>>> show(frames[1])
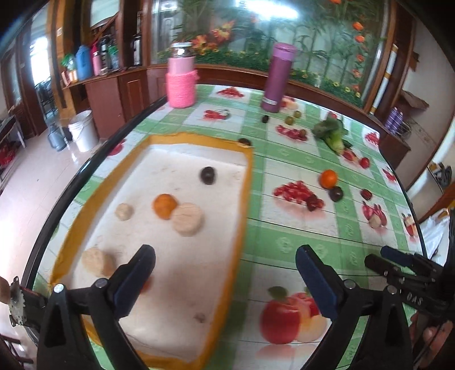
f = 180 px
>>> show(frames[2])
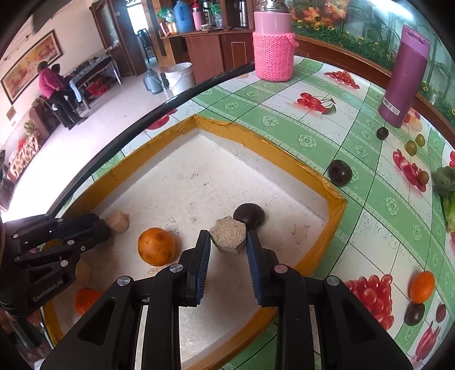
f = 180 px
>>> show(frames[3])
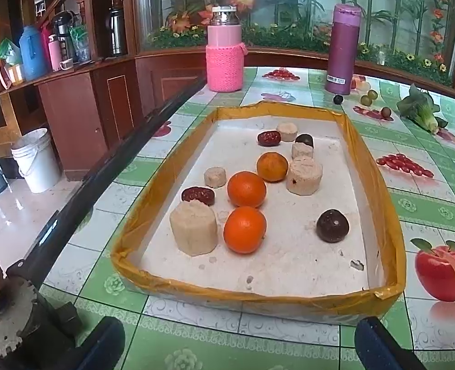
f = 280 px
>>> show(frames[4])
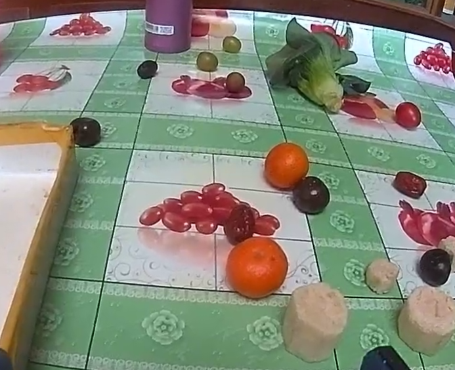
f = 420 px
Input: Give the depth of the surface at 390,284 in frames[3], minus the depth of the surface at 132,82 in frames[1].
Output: -0.881 metres
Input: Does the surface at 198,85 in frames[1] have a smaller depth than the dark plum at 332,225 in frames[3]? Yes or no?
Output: no
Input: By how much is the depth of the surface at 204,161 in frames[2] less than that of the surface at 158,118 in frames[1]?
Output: 0.191 metres
